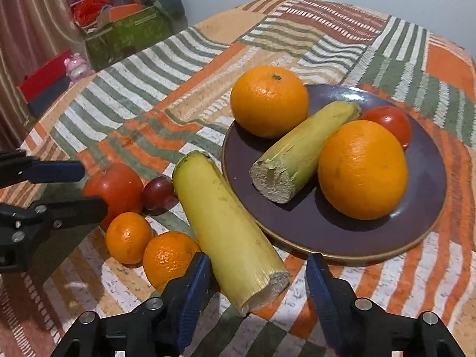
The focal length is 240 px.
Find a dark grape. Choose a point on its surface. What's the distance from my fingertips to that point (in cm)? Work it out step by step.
Where the fingertips would meet: at (258, 267), depth ≈ 12.9 cm
Dark grape: at (158, 192), depth ≈ 15.5 cm
Forward = object depth - fingertip depth = 15.5 - 12.9 = 2.6 cm
Right of the fingertips ≈ -7.0 cm
Down from the fingertips ≈ -4.4 cm
Straight-line distance = sqrt(forward^2 + right^2 + down^2) = sqrt(2.6^2 + (-7.0)^2 + (-4.4)^2) = 8.7 cm
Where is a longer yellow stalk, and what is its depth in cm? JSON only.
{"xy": [226, 228], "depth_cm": 12.2}
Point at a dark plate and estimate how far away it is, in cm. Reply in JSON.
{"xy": [302, 228], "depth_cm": 14.7}
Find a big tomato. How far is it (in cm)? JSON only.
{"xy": [115, 188], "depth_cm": 14.1}
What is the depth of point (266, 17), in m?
0.339
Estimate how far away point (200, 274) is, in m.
0.101
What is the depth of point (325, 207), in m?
0.159
